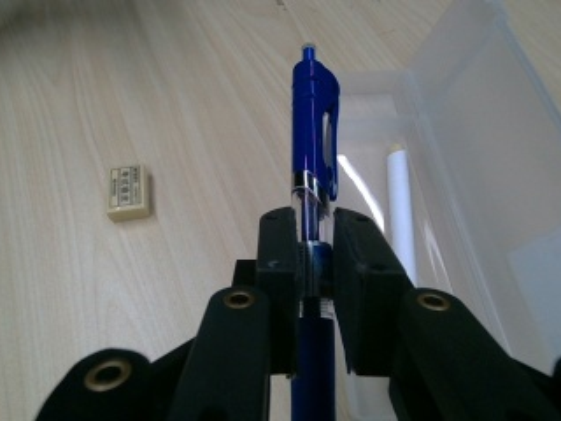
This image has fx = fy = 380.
If this photo were printed on thin paper and viewed from the back against a light, which side would the cream eraser be on, left or right? Format: JSON
=> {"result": "right"}
Of right or left, which half of the picture lacks the cream eraser? Format: JSON
=> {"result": "right"}
